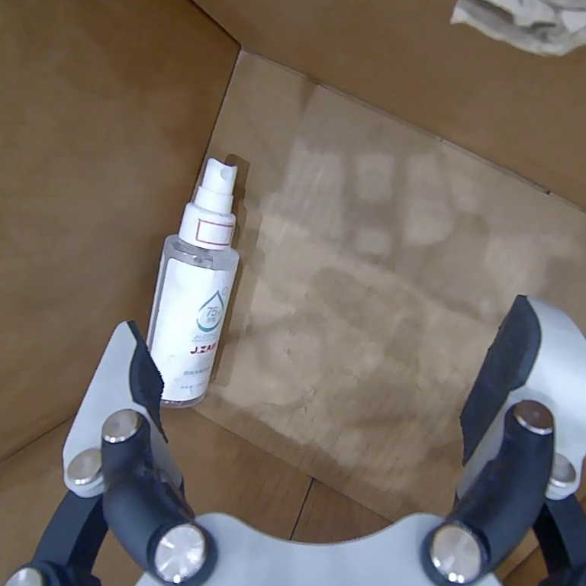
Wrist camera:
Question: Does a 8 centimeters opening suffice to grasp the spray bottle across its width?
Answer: Yes.

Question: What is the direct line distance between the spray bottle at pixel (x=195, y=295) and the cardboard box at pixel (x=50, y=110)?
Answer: 10.3 centimeters.

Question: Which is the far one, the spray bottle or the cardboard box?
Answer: The spray bottle.

